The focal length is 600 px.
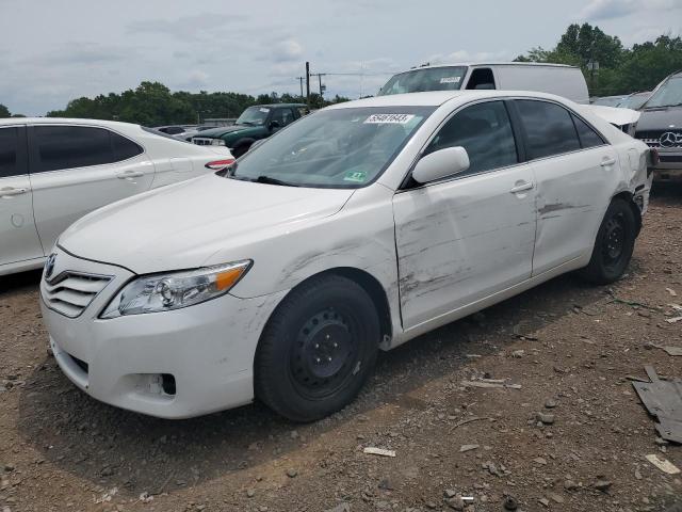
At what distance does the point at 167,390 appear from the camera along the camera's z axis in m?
2.66

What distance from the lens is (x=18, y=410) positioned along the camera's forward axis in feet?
10.7

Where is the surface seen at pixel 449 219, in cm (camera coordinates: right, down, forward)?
(62, -21, 340)

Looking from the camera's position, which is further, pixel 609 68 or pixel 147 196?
pixel 609 68

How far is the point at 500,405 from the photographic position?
3145mm

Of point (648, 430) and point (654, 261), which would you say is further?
point (654, 261)

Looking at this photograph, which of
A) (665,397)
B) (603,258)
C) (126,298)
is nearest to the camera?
(126,298)

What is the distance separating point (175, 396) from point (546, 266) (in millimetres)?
2692

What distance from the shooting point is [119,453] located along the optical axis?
285cm

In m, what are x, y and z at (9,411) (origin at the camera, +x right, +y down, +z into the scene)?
(-1.81, 0.85, 3.25)

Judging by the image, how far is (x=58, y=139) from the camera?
539 centimetres

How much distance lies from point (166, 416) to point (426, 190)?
1795 millimetres

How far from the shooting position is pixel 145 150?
19.1 feet

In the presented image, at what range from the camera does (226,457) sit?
2.80 meters

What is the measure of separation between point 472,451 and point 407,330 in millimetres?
768

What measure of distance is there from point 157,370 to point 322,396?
85 cm

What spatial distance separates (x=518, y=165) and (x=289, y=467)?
7.88 ft

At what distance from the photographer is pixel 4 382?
356 centimetres

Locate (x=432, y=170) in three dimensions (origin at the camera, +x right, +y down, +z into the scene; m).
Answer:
(0.49, -0.46, 3.21)

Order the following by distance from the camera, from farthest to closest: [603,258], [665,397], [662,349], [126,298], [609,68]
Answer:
1. [609,68]
2. [603,258]
3. [662,349]
4. [665,397]
5. [126,298]

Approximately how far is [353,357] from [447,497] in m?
0.86

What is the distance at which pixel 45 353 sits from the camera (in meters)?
3.91
